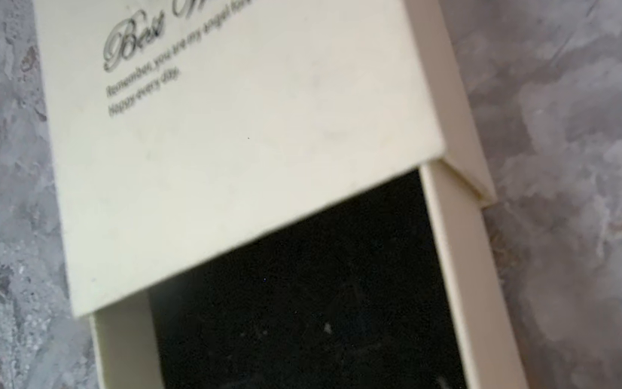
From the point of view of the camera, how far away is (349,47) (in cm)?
8.3

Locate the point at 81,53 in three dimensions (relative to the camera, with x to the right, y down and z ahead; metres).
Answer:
(-0.048, -0.027, 0.117)

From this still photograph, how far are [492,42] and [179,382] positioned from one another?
0.092 meters

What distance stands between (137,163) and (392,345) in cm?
5.9

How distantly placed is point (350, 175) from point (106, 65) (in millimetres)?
62

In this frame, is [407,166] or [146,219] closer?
[407,166]

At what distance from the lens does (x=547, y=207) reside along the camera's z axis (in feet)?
0.296

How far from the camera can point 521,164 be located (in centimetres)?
9.4

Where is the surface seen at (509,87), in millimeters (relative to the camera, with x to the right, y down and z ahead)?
(39, -19, 99)

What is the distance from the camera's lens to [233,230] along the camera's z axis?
0.089m

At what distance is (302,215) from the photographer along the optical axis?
82mm

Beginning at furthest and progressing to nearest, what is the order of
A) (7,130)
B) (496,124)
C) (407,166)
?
(7,130)
(496,124)
(407,166)

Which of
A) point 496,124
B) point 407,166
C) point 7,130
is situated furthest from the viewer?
point 7,130

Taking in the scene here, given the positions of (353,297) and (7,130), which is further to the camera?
(7,130)

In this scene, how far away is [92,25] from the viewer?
11.7 centimetres

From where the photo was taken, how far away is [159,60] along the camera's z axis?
0.343 ft

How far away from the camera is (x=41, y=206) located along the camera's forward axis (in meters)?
0.176

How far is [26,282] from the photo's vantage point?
0.174 meters

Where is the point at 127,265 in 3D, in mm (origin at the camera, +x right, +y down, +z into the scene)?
(-35, 13, 100)

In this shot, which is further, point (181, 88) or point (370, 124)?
point (181, 88)

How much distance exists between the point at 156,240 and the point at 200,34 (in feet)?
0.118

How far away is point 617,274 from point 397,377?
1.64 inches

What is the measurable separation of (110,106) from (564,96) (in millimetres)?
88
